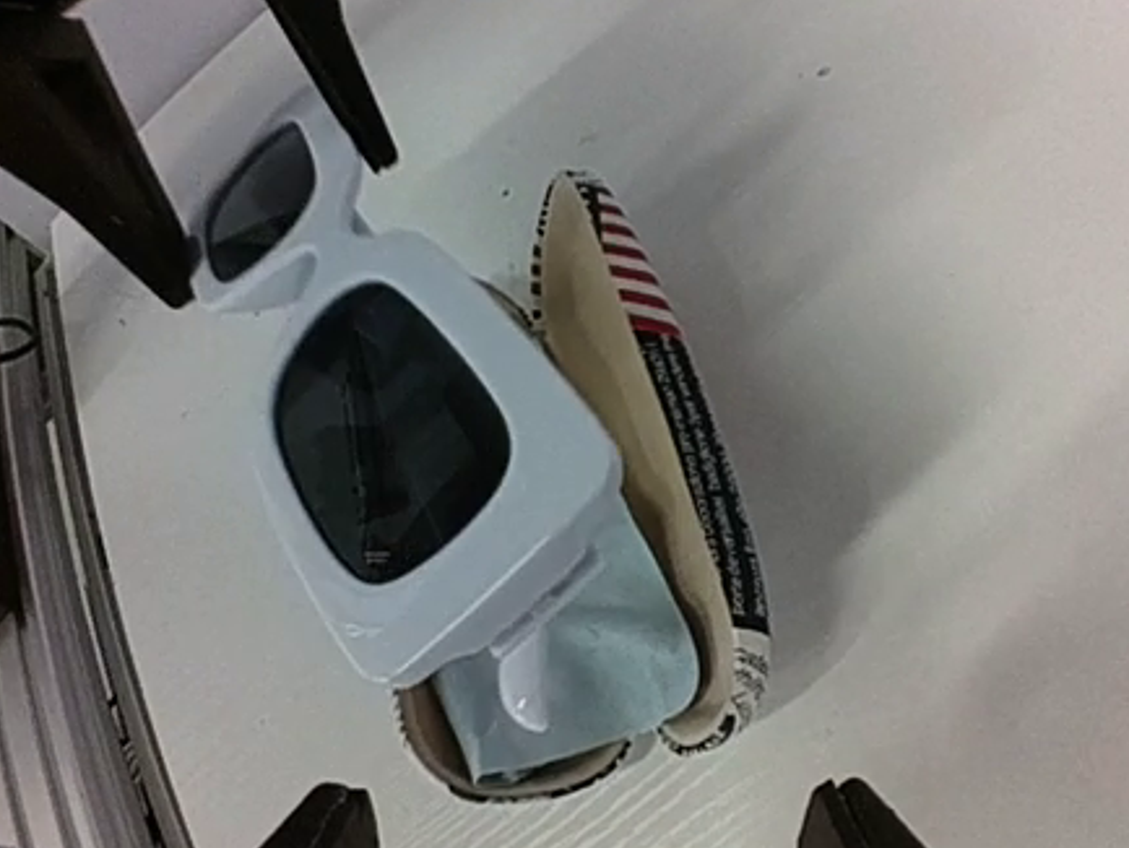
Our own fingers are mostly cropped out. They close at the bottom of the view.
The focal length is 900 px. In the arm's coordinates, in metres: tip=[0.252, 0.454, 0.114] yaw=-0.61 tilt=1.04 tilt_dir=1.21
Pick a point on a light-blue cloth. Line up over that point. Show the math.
Light-blue cloth: pixel (620, 664)
Spot straight below the gripper: (794, 829)
Offset right in the image ~ -0.034 m
Offset up in the image ~ 0.042 m
Image right, in the arm's axes = (cos(yaw), sin(yaw)) = (cos(-0.61), sin(-0.61)) = (0.820, -0.573)
Image up, in the arm's axes = (-sin(yaw), cos(yaw)) = (0.573, 0.820)
Move = offset right * image right + offset up * image up = -0.034 * (0.820, -0.573) + 0.042 * (0.573, 0.820) = (-0.004, 0.054) m
Goal = tip + move = (0.252, 0.454) + (-0.004, 0.054) = (0.248, 0.508) m
Distance to move = sqrt((-0.004)**2 + 0.054**2) = 0.054 m
Lined up before the move (within 0.02 m)? 0.054 >= 0.02, so no
